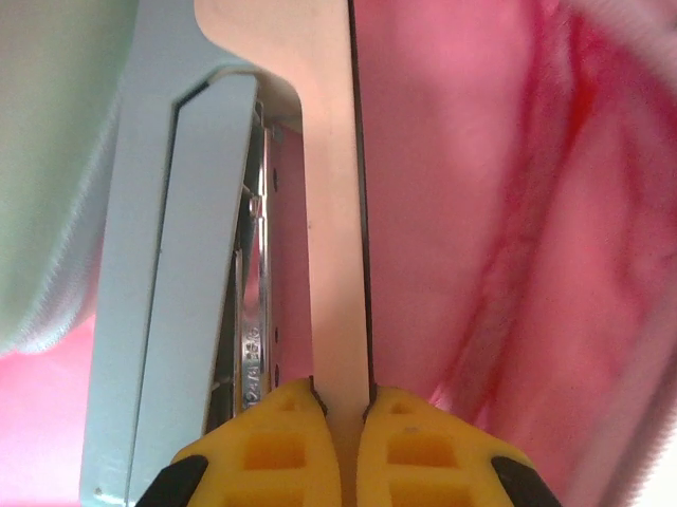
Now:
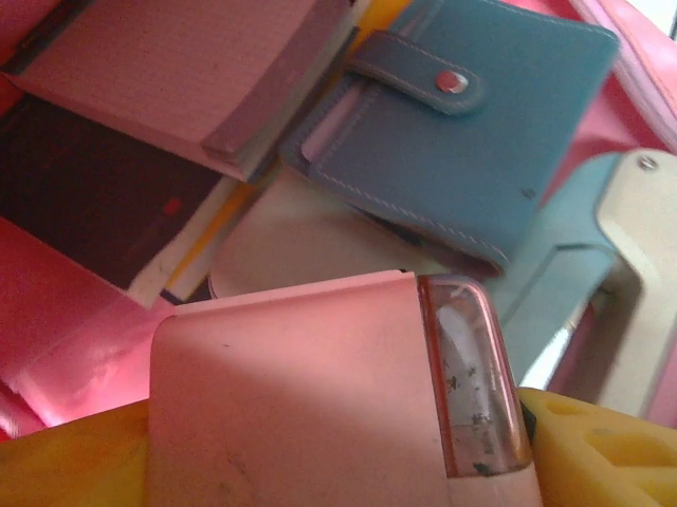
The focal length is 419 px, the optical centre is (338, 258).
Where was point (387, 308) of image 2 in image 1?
out of view
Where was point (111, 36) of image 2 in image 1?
out of view
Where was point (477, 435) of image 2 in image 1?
moved
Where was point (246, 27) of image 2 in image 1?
out of view
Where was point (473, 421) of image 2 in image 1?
moved
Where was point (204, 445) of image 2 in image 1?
moved
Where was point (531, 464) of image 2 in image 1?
on the gripper
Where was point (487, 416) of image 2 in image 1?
moved
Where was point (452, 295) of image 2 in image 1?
moved
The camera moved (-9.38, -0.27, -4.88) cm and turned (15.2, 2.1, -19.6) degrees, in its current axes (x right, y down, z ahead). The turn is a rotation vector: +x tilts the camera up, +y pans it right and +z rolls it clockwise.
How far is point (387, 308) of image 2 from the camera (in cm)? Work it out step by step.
Match in image 1: out of view, so can't triangulate
Estimated depth ≈ 6.8 cm
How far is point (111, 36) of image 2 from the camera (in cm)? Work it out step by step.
Match in image 1: out of view, so can't triangulate
Estimated depth ≈ 19.1 cm
